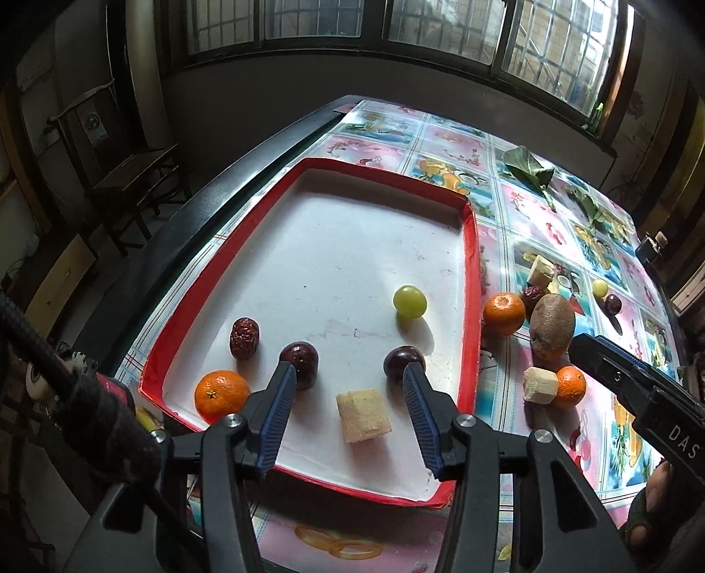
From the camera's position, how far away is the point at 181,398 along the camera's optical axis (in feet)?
0.49

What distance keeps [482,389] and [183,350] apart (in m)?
0.22

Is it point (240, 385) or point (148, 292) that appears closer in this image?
point (240, 385)

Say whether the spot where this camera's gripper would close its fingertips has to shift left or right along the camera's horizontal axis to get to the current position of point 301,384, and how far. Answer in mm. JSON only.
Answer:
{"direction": "left", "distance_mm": 29}

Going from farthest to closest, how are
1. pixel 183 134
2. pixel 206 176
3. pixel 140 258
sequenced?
pixel 206 176 → pixel 183 134 → pixel 140 258

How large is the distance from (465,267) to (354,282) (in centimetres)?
10.1

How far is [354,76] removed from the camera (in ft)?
3.08

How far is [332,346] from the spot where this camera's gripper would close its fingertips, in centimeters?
5.6

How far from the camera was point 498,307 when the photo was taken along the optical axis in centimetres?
18.7

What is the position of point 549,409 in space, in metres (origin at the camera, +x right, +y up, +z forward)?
(0.164, -0.091, 0.165)

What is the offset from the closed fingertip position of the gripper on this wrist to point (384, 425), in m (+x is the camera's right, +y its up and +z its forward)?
(0.019, -0.033, 0.003)

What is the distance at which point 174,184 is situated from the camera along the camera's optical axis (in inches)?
53.94

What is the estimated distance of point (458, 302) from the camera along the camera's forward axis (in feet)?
0.71

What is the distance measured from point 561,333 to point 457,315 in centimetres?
9.3

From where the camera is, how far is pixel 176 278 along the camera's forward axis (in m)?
0.21

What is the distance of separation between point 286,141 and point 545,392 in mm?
447

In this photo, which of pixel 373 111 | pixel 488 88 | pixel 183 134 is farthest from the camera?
pixel 183 134

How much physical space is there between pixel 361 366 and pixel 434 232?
162 mm

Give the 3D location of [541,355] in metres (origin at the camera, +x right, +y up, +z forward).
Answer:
(0.156, -0.047, 0.178)

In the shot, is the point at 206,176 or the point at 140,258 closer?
the point at 140,258

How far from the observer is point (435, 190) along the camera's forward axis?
0.27 meters

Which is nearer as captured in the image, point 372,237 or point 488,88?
point 372,237

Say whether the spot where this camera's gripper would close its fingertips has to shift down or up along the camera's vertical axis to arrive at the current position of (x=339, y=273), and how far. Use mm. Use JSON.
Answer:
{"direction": "up", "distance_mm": 56}

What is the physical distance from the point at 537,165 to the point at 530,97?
842 mm

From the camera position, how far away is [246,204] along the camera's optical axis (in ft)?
0.91

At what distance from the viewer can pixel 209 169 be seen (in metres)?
1.53

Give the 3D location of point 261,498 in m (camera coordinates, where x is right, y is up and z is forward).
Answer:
(-0.053, -0.120, 0.124)
